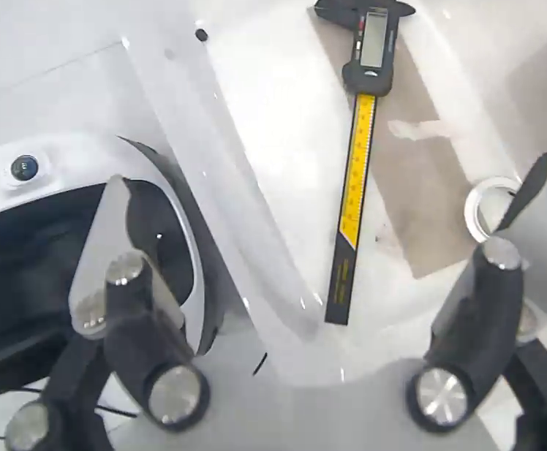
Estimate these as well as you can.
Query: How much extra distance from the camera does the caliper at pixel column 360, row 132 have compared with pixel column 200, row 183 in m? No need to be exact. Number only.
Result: 0.07
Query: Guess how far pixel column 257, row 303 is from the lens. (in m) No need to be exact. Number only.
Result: 0.16
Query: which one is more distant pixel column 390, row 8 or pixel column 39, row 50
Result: pixel column 39, row 50
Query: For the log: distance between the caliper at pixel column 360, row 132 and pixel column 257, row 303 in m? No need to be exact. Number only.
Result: 0.14
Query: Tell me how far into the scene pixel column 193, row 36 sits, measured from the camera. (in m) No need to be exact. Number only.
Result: 0.25
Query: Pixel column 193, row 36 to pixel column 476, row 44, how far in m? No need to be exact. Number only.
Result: 0.21
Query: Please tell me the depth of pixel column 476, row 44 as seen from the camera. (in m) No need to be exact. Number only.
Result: 0.22
